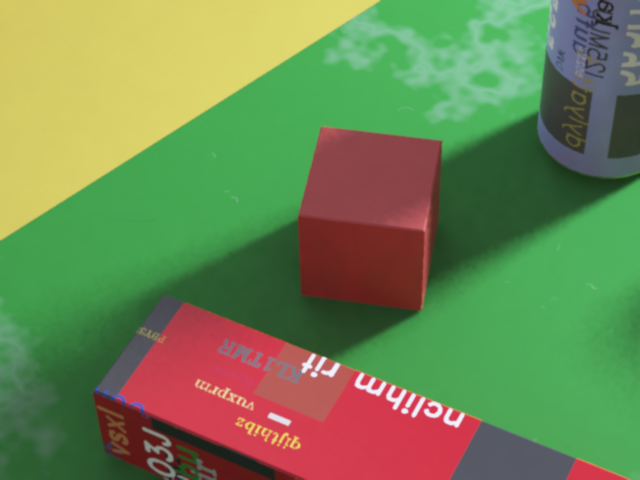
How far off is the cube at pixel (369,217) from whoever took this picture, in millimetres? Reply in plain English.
The cube at pixel (369,217) lies at roughly 624 millimeters from the camera.
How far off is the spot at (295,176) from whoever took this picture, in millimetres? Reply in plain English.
The spot at (295,176) lies at roughly 700 millimeters from the camera.
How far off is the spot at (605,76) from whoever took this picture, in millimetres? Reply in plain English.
The spot at (605,76) lies at roughly 650 millimeters from the camera.
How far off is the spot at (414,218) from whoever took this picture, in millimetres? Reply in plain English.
The spot at (414,218) lies at roughly 623 millimeters from the camera.
